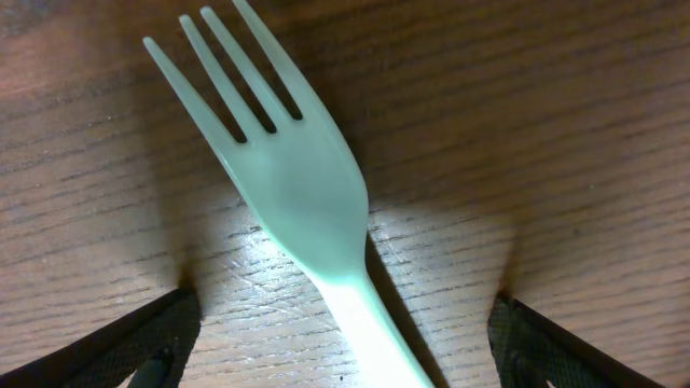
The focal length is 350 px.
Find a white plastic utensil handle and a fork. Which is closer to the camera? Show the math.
White plastic utensil handle: at (389, 364), depth ≈ 9.9 cm
Fork: at (293, 171), depth ≈ 7.2 cm
Comparison: 7.2 < 9.9
Answer: fork
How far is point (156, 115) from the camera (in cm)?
7.1
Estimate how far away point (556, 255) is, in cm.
8.5
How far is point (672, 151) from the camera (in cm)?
7.2
